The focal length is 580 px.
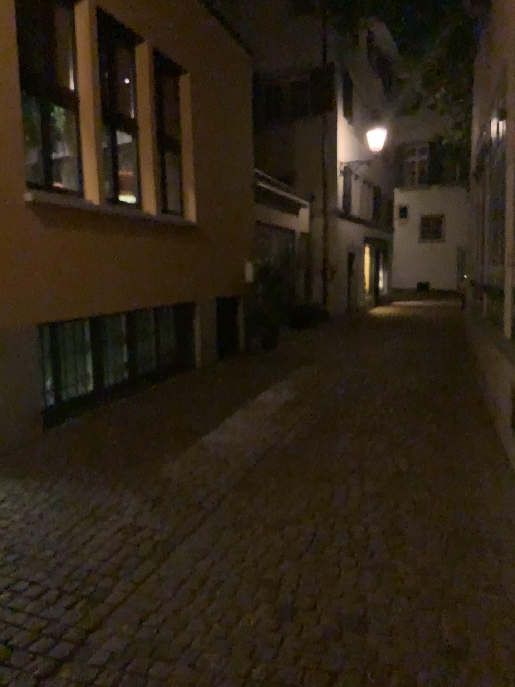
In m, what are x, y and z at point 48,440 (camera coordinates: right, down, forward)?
(-1.76, 0.88, 4.88)

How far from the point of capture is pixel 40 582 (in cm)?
282

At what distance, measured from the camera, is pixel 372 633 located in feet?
7.73

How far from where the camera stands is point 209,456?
4.59 meters

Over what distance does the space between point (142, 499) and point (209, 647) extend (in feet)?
5.07

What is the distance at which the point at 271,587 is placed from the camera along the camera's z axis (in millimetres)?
2717

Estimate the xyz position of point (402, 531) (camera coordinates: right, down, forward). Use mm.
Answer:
(809, 1083, 3203)

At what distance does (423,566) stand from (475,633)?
52 centimetres

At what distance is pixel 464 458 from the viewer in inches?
169

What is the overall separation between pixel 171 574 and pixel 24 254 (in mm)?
3163

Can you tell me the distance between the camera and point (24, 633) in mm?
2441

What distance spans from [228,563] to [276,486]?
1059 mm

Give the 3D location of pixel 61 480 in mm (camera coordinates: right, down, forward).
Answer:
(-1369, 1015, 4062)

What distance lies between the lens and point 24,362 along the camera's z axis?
4.89 meters

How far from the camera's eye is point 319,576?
279 cm

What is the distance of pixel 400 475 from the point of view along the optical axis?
13.3 feet
